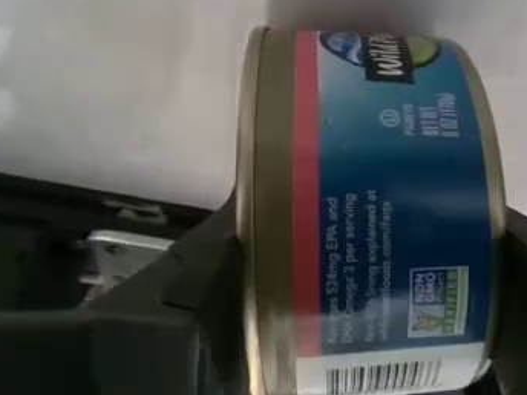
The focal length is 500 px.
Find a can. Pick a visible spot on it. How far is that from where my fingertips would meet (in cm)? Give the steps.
Where the fingertips would meet: at (363, 208), depth ≈ 10.9 cm
Can: at (368, 189), depth ≈ 7.7 cm
Forward = object depth - fingertip depth = 7.7 - 10.9 = -3.2 cm
Right of the fingertips ≈ -0.2 cm
Down from the fingertips ≈ -0.8 cm
Distance = √(forward² + right² + down²) = √((-3.2)² + (-0.2)² + (-0.8)²) = 3.3 cm
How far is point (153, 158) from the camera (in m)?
0.19
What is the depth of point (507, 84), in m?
0.14
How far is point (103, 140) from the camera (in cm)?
18.5
